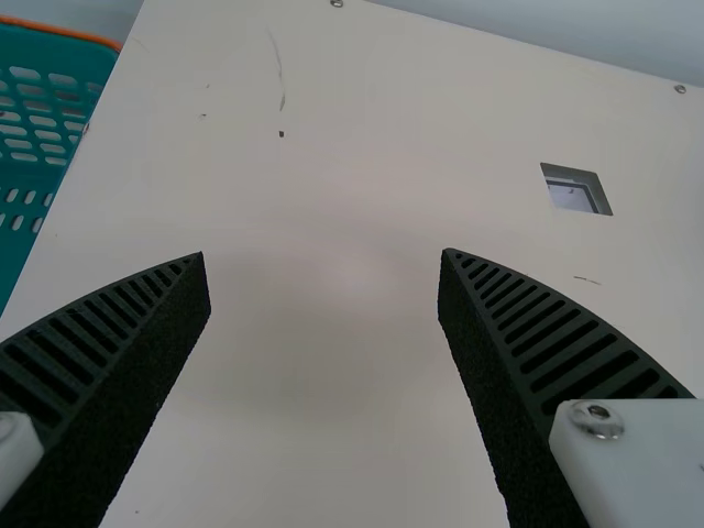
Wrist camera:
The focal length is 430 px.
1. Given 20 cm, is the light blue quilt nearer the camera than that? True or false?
not visible
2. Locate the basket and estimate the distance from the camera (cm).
(42, 133), 45.9 cm
